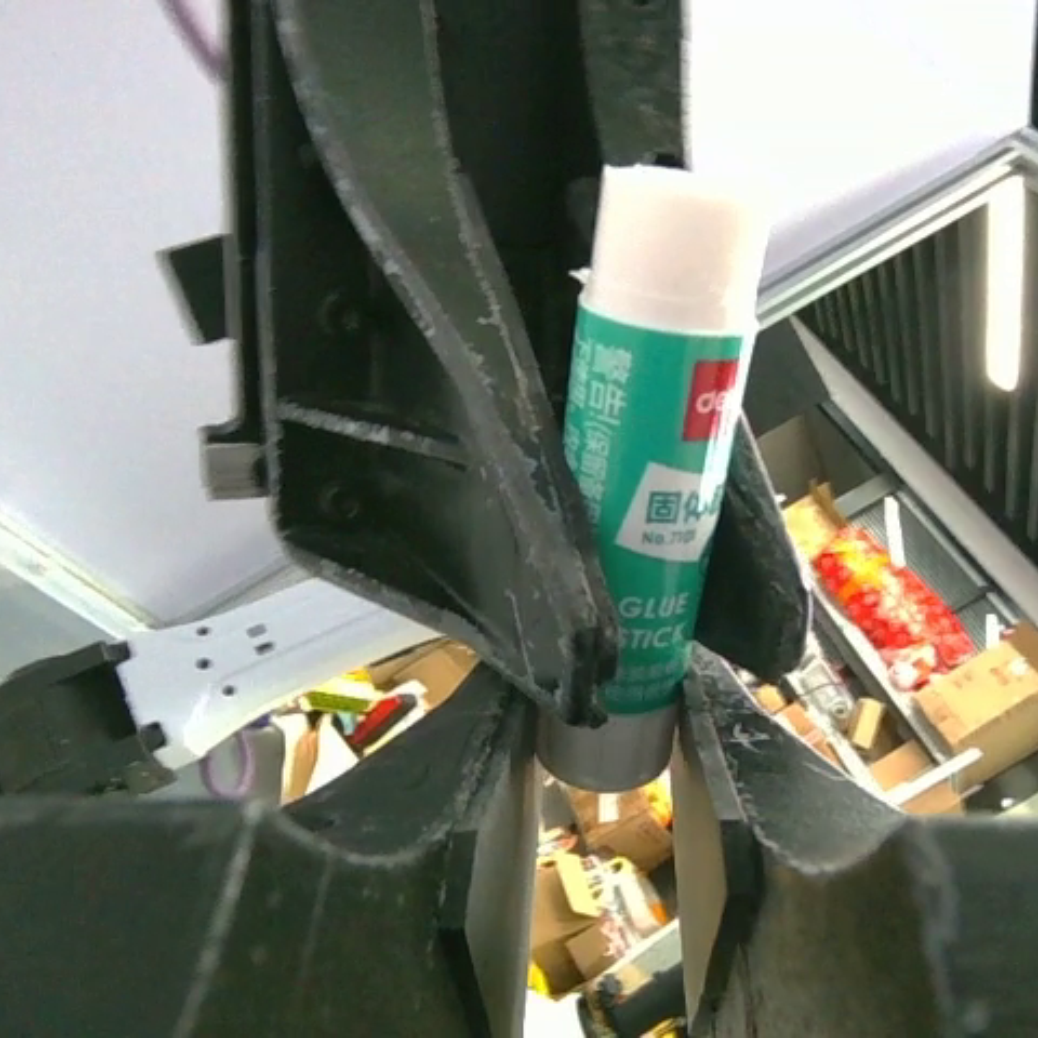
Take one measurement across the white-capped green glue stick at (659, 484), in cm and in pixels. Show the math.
Real span ≈ 1.7 cm
Opposite edges: (571, 468), (720, 495)
Span in the image = √((720 − 571)² + (495 − 468)²) = 151 px
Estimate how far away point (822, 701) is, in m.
3.933
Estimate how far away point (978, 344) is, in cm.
381.3
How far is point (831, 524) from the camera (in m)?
4.295
